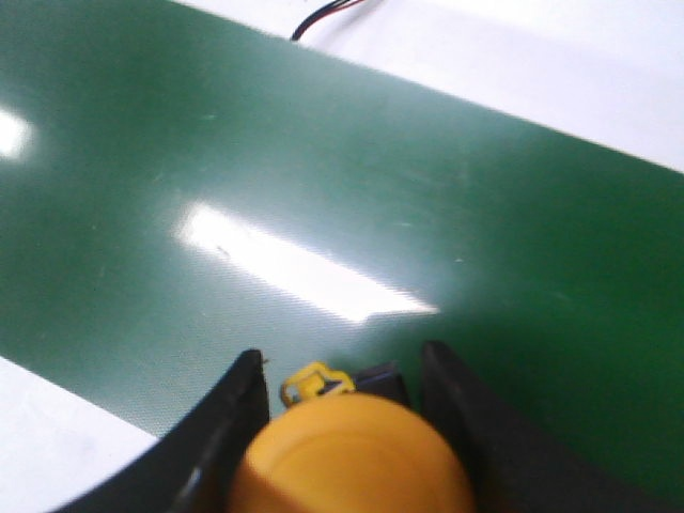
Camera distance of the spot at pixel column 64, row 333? 0.194 metres
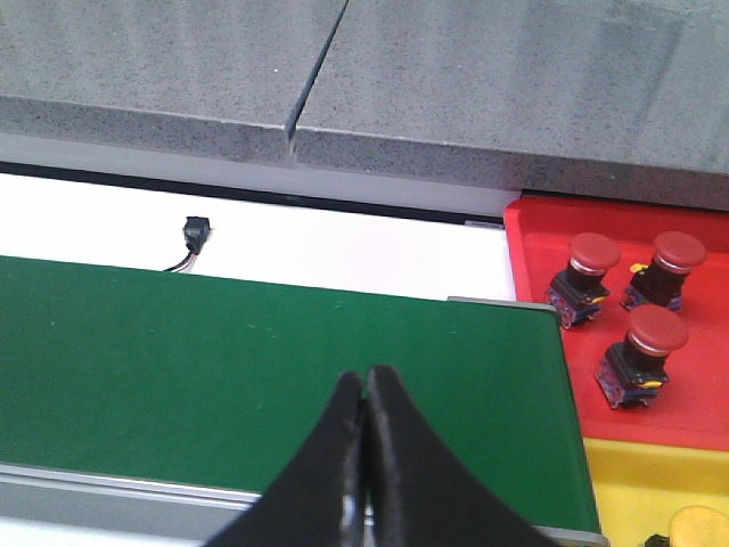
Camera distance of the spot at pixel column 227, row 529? 0.064 metres
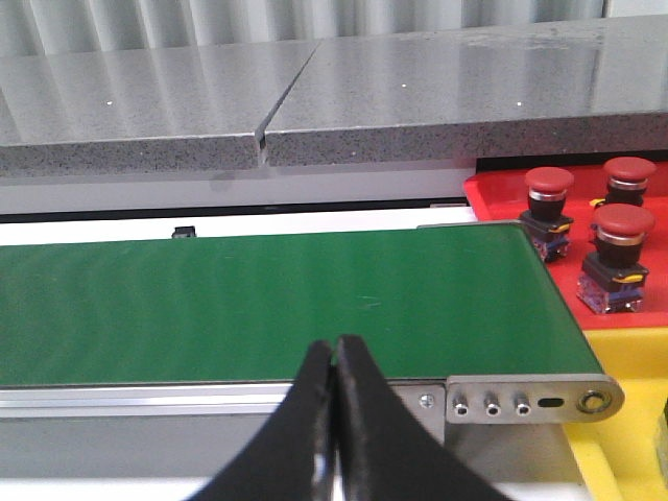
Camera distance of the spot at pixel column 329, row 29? 1.055 metres
